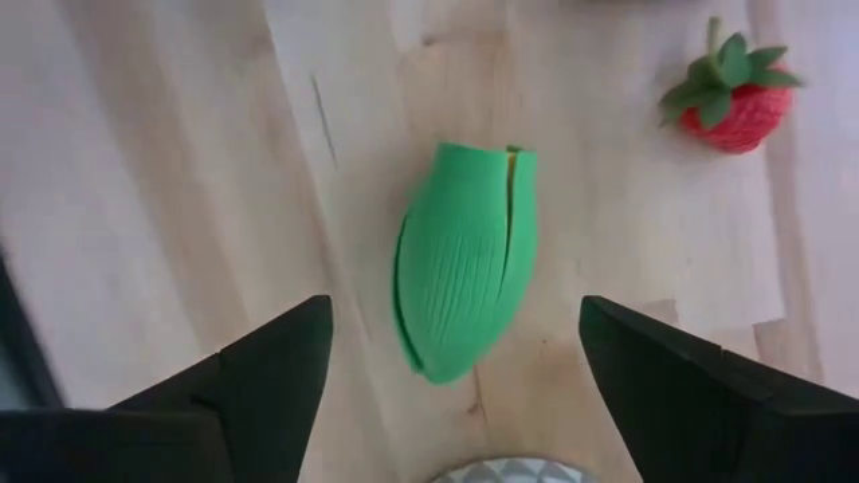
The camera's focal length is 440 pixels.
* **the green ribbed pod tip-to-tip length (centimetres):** 8.0
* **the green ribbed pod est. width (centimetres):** 4.7
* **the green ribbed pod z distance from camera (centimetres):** 13.9
